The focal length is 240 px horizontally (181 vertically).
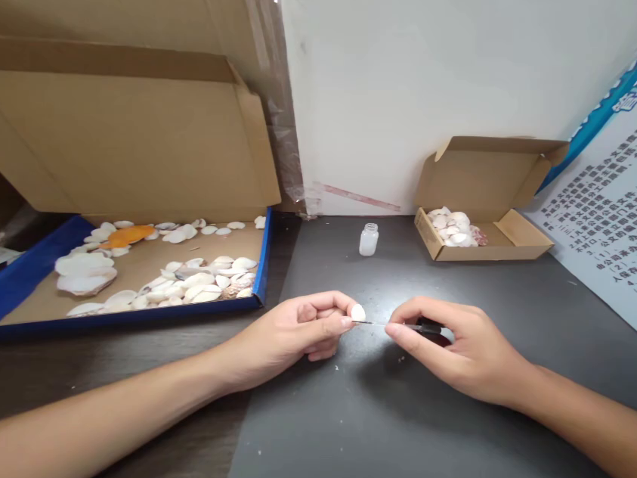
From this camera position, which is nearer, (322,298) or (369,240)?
(322,298)

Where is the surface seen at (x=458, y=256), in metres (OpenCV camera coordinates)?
(0.207, 0.035, 0.323)

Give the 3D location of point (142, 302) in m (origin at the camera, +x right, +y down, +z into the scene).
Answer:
(-0.185, 0.090, 0.294)

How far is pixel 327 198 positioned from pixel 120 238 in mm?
305

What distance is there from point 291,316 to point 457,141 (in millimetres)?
325

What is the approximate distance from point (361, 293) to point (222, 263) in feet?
0.619

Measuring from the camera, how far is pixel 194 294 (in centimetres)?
27.6

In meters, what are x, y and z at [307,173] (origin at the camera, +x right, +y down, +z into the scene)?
(-0.015, -0.130, 0.365)

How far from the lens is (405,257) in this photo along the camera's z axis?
1.122 ft

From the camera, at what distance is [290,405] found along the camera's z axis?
20.6 centimetres

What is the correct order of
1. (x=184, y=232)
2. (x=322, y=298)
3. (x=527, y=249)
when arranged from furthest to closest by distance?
(x=184, y=232), (x=527, y=249), (x=322, y=298)

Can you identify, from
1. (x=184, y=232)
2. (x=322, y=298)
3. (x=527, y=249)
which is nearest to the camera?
(x=322, y=298)

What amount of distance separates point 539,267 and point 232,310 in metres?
0.430

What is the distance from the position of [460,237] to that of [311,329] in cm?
24.1

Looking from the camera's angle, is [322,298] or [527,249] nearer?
[322,298]

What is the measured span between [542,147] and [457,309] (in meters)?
0.325

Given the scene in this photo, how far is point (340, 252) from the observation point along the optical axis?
1.175 feet

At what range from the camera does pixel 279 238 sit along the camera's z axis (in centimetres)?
39.2

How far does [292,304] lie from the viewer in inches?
8.47

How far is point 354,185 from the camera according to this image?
37.5cm

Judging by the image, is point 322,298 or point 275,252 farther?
point 275,252

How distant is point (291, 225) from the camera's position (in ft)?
1.381

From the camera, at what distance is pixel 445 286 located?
29.3 cm
